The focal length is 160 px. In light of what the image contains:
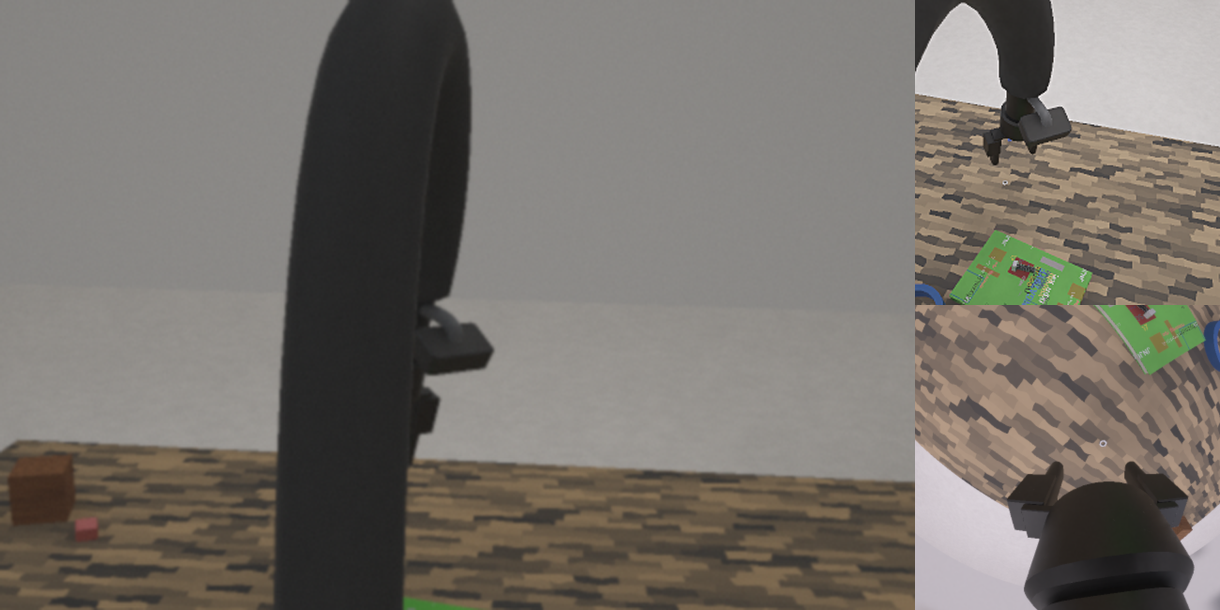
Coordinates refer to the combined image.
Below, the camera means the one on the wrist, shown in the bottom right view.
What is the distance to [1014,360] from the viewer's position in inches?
6.65

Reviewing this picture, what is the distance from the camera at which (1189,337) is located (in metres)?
0.123

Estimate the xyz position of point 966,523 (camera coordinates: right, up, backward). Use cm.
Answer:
(-132.7, -86.8, -165.8)

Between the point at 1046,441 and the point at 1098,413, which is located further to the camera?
the point at 1046,441

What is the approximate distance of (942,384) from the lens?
0.177 meters

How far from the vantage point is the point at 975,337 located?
14.7 cm

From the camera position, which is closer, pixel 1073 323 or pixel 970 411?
pixel 1073 323

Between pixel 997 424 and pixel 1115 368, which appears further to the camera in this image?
pixel 997 424

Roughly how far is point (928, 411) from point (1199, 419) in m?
0.477

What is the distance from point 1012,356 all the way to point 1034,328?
0.046 m

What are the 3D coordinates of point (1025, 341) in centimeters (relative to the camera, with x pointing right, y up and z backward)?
(-5.6, 14.5, -15.6)

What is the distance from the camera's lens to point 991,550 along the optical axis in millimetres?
2011

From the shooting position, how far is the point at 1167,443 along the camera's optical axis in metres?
0.226

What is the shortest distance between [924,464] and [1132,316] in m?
1.939

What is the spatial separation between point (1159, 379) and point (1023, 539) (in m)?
2.034

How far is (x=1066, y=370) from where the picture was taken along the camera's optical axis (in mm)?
177

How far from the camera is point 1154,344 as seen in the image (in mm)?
139
